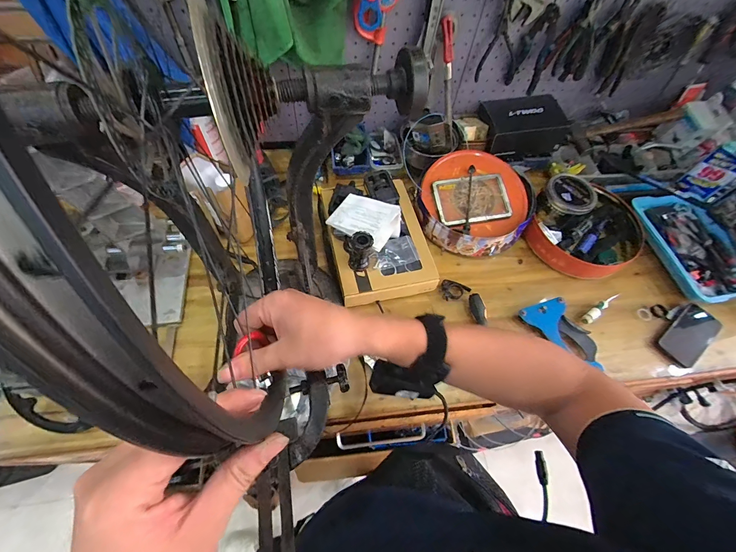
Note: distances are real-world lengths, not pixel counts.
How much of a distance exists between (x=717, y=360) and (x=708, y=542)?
35.78 inches

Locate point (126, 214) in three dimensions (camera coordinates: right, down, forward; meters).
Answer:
(-0.484, -0.123, 0.653)

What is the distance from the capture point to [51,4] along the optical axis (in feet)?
1.90

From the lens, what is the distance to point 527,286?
84.0 cm

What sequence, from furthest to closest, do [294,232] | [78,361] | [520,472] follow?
[520,472]
[294,232]
[78,361]

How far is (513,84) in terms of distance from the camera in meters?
0.88

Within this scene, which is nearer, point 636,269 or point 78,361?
point 78,361

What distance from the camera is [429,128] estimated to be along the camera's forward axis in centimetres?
86.8

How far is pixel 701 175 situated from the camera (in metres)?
0.97

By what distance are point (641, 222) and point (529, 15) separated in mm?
635

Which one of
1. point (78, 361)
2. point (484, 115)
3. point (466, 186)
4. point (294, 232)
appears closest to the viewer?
point (78, 361)

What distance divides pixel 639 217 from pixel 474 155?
521 mm

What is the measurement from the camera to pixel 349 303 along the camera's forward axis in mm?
719

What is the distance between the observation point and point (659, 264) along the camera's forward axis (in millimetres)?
895

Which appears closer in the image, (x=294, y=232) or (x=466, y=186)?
(x=294, y=232)

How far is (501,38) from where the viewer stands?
0.78 m

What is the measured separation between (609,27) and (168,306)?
3.875 ft

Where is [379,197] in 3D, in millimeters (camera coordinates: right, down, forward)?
(29, -199, 830)

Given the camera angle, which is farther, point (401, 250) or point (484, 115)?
point (484, 115)

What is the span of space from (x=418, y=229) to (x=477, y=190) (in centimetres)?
19.6

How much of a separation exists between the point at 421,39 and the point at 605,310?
0.79 metres

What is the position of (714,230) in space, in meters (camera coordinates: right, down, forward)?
(0.974, -0.129, 0.916)

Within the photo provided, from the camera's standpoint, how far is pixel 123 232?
2.081 ft
